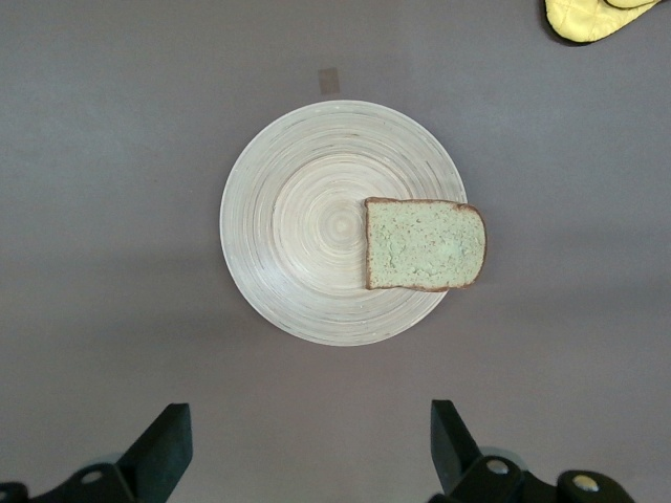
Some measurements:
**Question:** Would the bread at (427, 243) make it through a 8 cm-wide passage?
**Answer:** no

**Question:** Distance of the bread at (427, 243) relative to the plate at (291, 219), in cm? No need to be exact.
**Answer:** Measured point to point, the plate at (291, 219) and the bread at (427, 243) are 17 cm apart.

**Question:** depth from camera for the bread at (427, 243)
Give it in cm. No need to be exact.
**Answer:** Measured from the camera, the bread at (427, 243) is 49 cm away.

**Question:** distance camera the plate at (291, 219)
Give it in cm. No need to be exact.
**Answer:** The camera sees the plate at (291, 219) at a depth of 52 cm.

